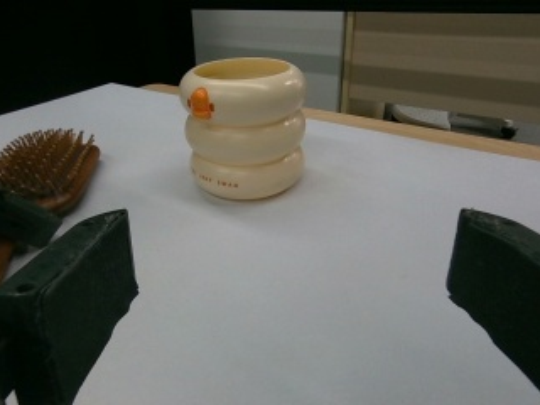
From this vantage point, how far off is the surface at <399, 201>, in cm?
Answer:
Somewhere near 30.5 centimetres.
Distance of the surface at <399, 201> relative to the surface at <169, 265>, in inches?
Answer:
Around 7.4 inches, point to point.
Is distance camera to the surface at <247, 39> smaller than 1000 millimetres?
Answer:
no
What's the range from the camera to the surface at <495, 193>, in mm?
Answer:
Looks like 310 millimetres.
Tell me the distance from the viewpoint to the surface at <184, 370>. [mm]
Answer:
It's 179 millimetres away.
